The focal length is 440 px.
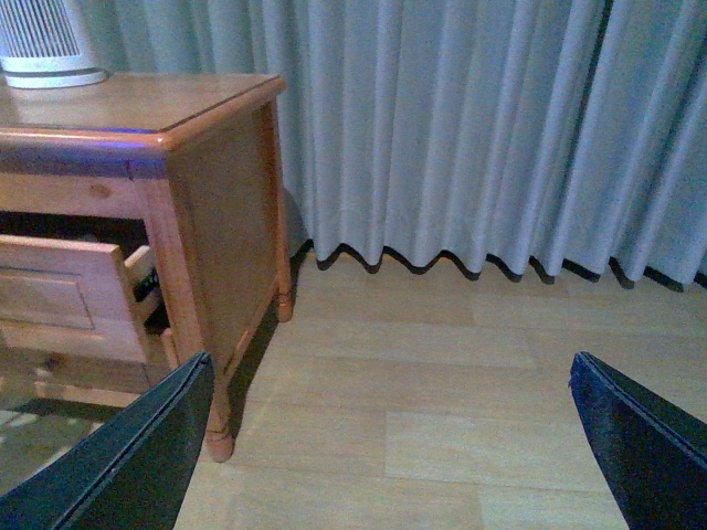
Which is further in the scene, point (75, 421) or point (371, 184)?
point (371, 184)

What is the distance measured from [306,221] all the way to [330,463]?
594mm

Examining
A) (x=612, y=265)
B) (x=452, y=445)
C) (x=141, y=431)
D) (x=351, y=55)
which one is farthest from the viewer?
(x=612, y=265)

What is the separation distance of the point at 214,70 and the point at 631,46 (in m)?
0.821

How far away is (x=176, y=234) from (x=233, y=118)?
0.187 metres

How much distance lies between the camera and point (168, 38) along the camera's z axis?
2.803 ft

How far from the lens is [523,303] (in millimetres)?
1064

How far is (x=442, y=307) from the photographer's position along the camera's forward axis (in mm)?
1035

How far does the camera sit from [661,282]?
1155mm

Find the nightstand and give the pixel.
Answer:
[222,188]

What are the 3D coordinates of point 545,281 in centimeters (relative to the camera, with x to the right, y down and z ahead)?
(50.1, 2.8, 115.0)

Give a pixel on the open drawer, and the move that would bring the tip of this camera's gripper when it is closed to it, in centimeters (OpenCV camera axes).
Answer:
(66, 299), offset (-31.6, 0.9, 36.8)

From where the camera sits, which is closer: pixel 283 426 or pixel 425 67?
pixel 283 426

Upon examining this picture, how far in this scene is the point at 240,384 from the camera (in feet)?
2.654

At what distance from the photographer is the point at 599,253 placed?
106.6 centimetres

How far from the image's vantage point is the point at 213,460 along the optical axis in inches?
26.58

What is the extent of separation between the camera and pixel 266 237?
762mm

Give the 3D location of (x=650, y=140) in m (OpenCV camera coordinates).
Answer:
(0.614, -0.269, 0.903)

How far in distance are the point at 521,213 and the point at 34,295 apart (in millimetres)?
937
